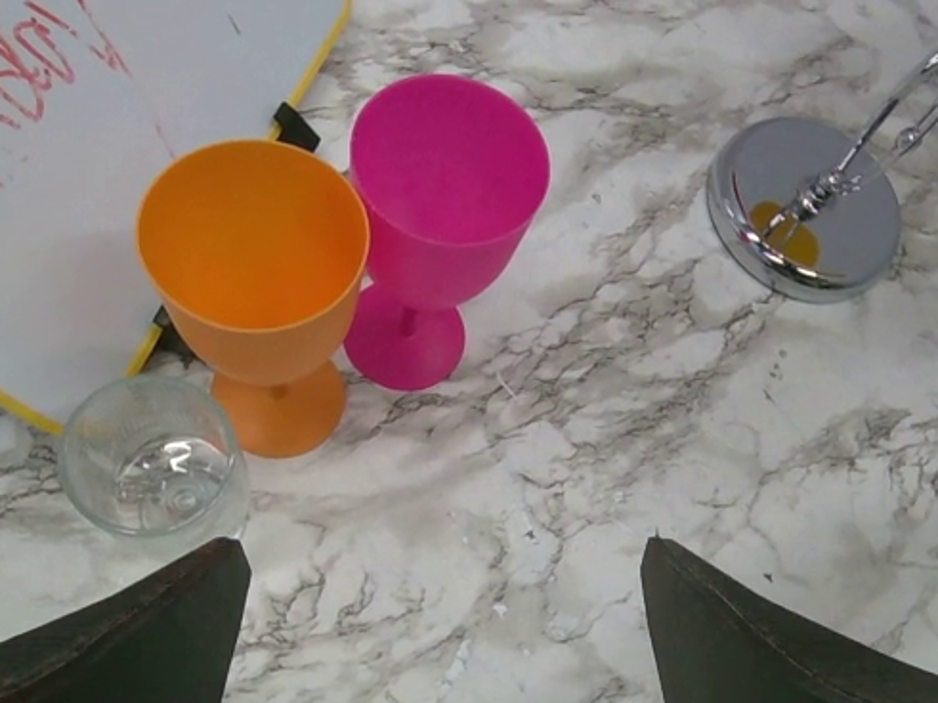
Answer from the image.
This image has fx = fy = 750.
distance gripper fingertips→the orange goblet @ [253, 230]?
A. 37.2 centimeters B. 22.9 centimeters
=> B
